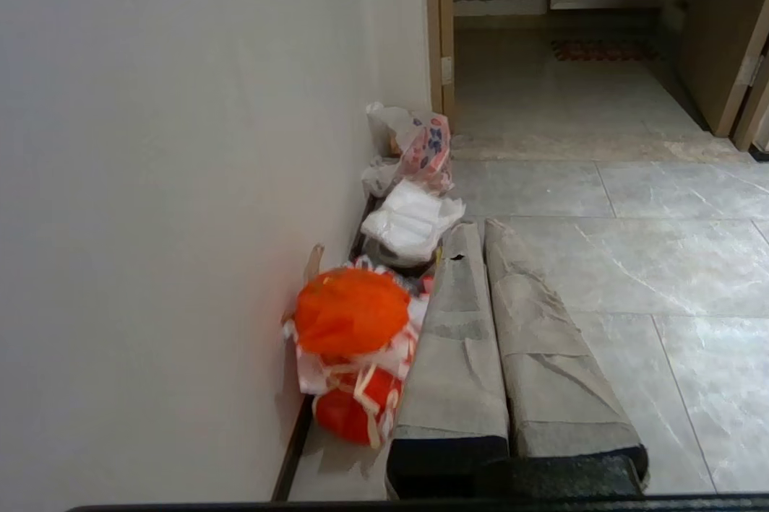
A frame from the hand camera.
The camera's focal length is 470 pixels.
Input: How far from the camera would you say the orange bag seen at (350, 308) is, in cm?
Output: approx. 75.9 centimetres
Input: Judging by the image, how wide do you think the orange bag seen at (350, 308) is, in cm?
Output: approx. 19.1 centimetres
